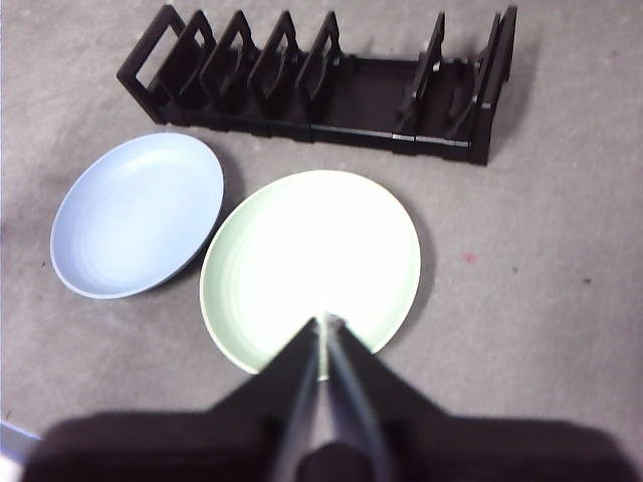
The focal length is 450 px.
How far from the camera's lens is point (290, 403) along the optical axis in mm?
83

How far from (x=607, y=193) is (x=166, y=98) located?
1.564 feet

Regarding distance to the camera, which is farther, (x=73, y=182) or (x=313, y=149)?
(x=73, y=182)

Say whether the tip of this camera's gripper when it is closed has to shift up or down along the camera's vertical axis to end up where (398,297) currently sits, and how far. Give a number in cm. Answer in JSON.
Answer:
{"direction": "down", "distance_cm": 2.4}

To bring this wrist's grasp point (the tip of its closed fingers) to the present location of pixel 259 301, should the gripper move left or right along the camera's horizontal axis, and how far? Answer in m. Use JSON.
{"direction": "left", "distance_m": 0.065}

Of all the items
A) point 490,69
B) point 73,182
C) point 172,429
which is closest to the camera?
point 172,429

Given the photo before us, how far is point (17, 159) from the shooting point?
60.2cm

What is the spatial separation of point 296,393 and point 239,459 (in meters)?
0.034

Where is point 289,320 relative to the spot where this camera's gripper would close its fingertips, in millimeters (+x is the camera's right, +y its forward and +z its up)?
(-35, 270, -47)

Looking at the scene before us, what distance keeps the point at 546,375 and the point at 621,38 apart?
34.8 cm

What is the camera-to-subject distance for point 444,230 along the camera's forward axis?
406 millimetres

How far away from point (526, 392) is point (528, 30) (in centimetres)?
37.4

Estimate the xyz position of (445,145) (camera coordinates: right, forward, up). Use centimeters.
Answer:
(10.8, 42.4, 8.9)

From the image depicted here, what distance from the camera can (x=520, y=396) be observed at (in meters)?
0.331

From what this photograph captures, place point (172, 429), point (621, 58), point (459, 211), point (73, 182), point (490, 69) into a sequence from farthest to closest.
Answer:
point (73, 182) → point (621, 58) → point (459, 211) → point (490, 69) → point (172, 429)

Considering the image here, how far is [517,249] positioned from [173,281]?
1.066 feet

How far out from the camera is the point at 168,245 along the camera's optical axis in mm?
472

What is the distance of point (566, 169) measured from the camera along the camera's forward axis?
1.319 feet

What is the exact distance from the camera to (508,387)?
0.335 metres

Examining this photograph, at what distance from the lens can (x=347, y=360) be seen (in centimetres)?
10.1

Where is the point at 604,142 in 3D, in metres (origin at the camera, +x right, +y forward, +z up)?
(0.244, 0.405, 0.087)

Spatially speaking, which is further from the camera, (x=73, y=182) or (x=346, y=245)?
(x=73, y=182)

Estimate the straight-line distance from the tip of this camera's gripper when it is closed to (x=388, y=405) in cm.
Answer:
5.2

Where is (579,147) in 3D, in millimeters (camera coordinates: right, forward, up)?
(224, 409, 83)

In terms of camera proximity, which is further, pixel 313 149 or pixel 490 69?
pixel 313 149

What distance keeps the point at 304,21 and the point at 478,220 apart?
0.362 meters

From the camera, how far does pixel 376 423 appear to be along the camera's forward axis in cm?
7.6
